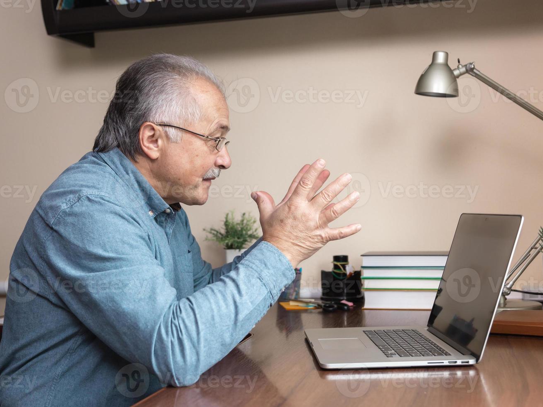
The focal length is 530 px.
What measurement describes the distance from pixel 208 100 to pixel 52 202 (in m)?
0.41

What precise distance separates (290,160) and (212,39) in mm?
526

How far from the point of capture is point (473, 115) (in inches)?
65.8

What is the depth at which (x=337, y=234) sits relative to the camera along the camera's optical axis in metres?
1.01

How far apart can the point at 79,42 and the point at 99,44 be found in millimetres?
94

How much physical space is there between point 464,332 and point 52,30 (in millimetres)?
1563

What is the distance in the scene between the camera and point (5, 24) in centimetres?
209

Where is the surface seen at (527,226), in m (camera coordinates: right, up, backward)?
(0.79, -0.07, -1.63)

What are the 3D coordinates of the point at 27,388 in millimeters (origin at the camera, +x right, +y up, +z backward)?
(-444, -337, -962)

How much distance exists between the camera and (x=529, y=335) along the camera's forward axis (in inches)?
43.1

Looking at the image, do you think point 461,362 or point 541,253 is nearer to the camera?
point 461,362

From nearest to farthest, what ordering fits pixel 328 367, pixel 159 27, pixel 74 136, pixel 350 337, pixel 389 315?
pixel 328 367 → pixel 350 337 → pixel 389 315 → pixel 159 27 → pixel 74 136

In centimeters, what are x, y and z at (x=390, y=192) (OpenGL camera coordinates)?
(39, 3, -174)

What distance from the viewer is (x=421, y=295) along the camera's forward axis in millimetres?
1477

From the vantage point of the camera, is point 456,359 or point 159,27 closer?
point 456,359

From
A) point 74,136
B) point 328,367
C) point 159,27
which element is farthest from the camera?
point 74,136

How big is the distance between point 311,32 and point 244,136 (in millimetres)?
425

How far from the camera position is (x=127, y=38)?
6.48 feet

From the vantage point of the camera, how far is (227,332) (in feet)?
2.84

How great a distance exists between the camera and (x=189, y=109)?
1.16 metres

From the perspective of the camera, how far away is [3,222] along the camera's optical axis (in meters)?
2.10

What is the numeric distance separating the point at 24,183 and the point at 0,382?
1.23 m

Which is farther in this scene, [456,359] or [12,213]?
[12,213]
